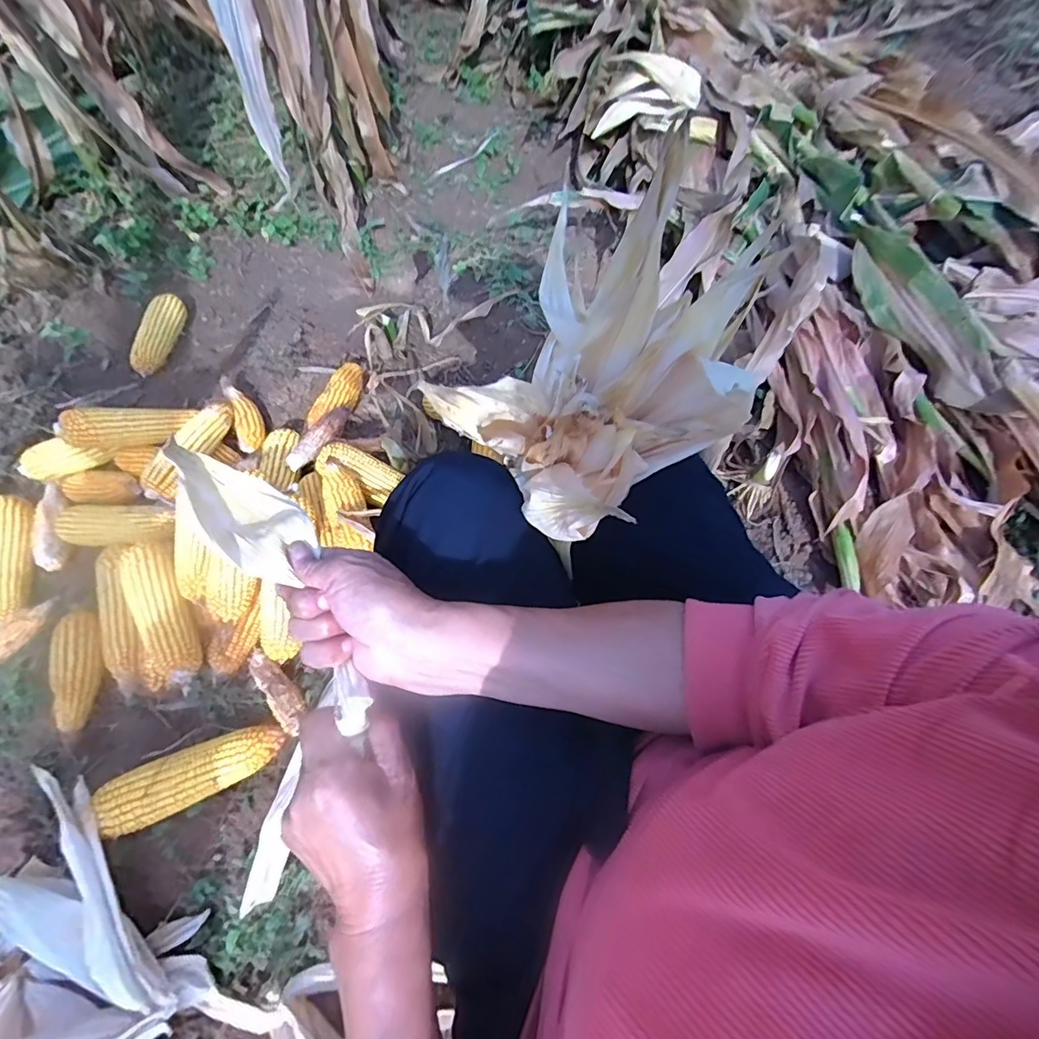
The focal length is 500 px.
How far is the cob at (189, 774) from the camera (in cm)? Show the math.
Opposite edges: (95, 818), (283, 732)
Physical span ≈ 24.7 cm
Span in pixels = √((283 - 95)² + (818 - 732)²) = 207 px
Depth = focal length · physical span / span in pixels = 500 · 24.7 / 207 = 59.7 cm
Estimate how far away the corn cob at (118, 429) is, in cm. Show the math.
Opposite edges: (55, 424), (181, 427)
Physical span ≈ 20.0 cm
Span in pixels = √((181 - 55)² + (427 - 424)²) = 126 px
Depth = focal length · physical span / span in pixels = 500 · 20.0 / 126 = 79.4 cm
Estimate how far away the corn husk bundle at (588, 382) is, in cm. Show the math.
Opposite edges: (503, 459), (765, 235)
Physical span ≈ 19.7 cm
Span in pixels = √((765 - 503)² + (459 - 235)²) = 345 px
Depth = focal length · physical span / span in pixels = 500 · 19.7 / 345 = 28.6 cm
